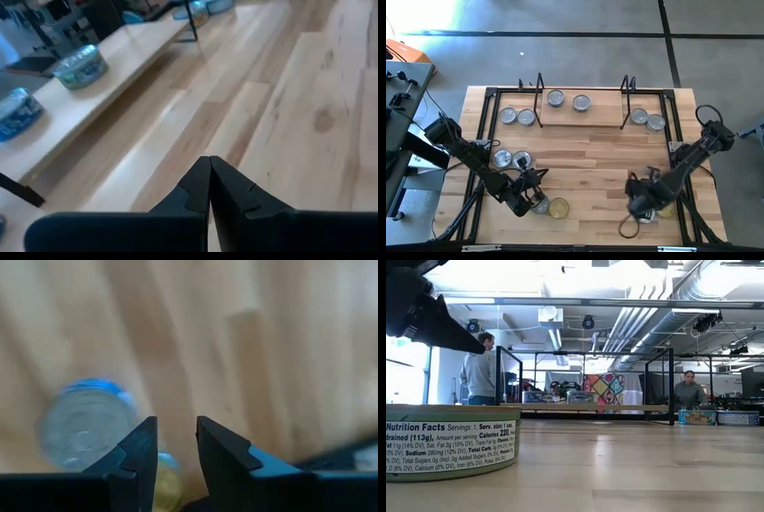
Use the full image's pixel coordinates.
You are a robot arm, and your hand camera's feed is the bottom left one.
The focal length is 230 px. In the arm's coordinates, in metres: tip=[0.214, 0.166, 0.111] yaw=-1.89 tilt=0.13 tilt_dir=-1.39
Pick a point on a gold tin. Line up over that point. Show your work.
Gold tin: pixel (166, 478)
Spot straight below the gripper: (157, 368)
Offset right in the picture: about 0.007 m
Offset up in the picture: about -0.109 m
Picture right, in the arm's axes = (cos(yaw), sin(yaw)) = (cos(-1.89), sin(-1.89)) = (-0.314, -0.949)
Picture up, in the arm's axes = (-sin(yaw), cos(yaw)) = (0.949, -0.314)
Move = offset right * picture right + offset up * picture up = 0.007 * (-0.314, -0.949) + (-0.109) * (0.949, -0.314) = (-0.106, 0.028) m
New position = tip + move = (0.214, 0.166) + (-0.106, 0.028) = (0.108, 0.194) m
Distance to move = sqrt((-0.106)^2 + 0.028^2) = 0.110 m
Lined up before moving (within 0.02 m)? 0.110 >= 0.02, so no
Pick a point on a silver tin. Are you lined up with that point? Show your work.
Silver tin: pixel (85, 424)
Spot straight below the gripper: (157, 368)
Offset right in the picture: about -0.066 m
Offset up in the picture: about -0.041 m
Picture right, in the arm's axes = (cos(yaw), sin(yaw)) = (cos(-1.89), sin(-1.89)) = (-0.314, -0.949)
Picture up, in the arm's axes = (-sin(yaw), cos(yaw)) = (0.949, -0.314)
Move = offset right * picture right + offset up * picture up = -0.066 * (-0.314, -0.949) + (-0.041) * (0.949, -0.314) = (-0.018, 0.076) m
New position = tip + move = (0.214, 0.166) + (-0.018, 0.076) = (0.196, 0.242) m
Distance to move = sqrt((-0.018)^2 + 0.076^2) = 0.078 m
Lined up (within 0.02 m)? 0.078 >= 0.02, so no
